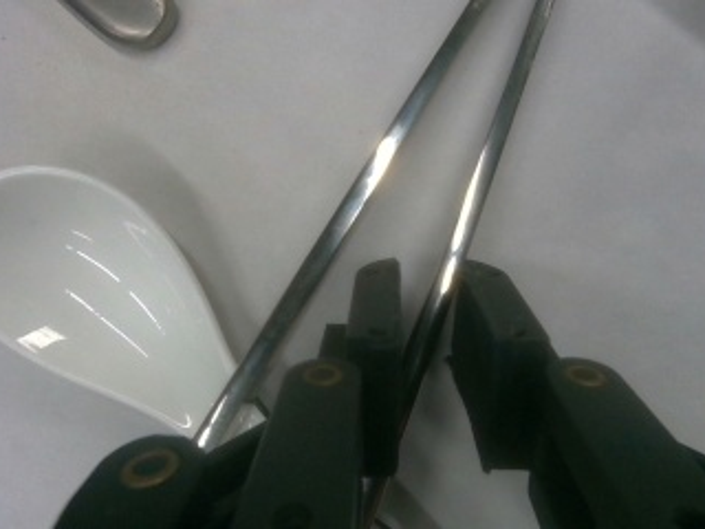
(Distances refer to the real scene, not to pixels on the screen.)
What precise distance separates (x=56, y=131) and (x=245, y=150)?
0.167 feet

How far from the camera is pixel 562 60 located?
0.350 ft

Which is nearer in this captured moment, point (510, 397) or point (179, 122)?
point (510, 397)

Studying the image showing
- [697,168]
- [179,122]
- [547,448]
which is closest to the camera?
[547,448]

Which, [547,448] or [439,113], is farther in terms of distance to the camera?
[439,113]

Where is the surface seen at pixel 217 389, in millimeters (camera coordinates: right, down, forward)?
(-31, 28, 111)

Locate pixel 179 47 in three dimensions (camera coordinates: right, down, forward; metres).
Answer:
(-0.043, -0.054, 0.122)

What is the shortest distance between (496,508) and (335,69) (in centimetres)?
11.0

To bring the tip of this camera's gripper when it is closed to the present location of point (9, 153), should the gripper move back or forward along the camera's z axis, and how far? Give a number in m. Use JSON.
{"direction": "forward", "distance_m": 0.018}

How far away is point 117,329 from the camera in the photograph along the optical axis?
4.57 inches

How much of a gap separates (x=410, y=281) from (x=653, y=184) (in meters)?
0.059

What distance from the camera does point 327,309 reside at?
0.115m

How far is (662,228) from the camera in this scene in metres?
0.103

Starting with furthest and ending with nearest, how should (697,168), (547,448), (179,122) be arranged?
(179,122), (697,168), (547,448)

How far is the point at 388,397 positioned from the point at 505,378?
1.7 cm

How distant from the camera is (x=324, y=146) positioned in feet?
0.380

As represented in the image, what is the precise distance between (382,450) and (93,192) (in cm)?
8.1

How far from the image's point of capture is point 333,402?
0.205ft

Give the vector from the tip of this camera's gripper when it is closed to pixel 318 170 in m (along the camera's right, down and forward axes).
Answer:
(-0.025, -0.029, 0.005)

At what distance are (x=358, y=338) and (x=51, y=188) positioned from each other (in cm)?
7.8

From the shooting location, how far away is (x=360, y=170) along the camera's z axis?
0.114 m

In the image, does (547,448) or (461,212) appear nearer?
(547,448)

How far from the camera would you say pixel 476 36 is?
110 mm

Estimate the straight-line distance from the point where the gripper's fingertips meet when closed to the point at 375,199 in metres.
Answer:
0.025

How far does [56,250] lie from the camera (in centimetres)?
11.1

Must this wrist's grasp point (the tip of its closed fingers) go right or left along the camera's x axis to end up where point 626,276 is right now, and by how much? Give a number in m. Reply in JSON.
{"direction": "right", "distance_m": 0.046}

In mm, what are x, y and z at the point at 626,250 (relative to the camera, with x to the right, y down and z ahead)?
(62, -3, 104)
